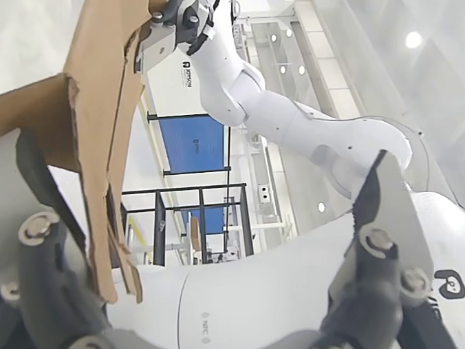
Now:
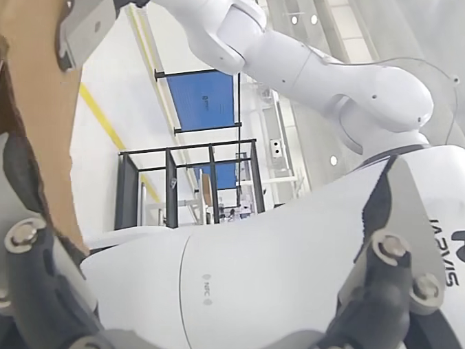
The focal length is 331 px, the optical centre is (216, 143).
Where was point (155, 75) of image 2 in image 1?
[147, 117]
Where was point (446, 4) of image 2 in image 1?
[426, 60]
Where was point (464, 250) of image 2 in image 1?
[446, 287]
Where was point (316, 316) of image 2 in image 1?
out of view
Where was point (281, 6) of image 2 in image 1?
[270, 56]
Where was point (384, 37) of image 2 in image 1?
[368, 88]
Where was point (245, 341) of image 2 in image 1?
out of view
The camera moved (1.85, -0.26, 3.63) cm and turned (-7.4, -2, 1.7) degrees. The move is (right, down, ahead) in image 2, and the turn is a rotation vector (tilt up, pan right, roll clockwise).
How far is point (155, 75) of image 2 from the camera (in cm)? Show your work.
Same point in image 1: (147, 117)
Lens distortion: small
Without the rotation = (147, 117) rotated by (7.4, 2, -1.7) degrees = (156, 76)
Shift in x = 156 - 155 = 1 px, too small to triangulate
Estimated depth: about 427.4 cm
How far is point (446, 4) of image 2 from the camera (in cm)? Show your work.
Same point in image 1: (426, 60)
Lens distortion: too large to triangulate
Estimated depth: about 413.8 cm
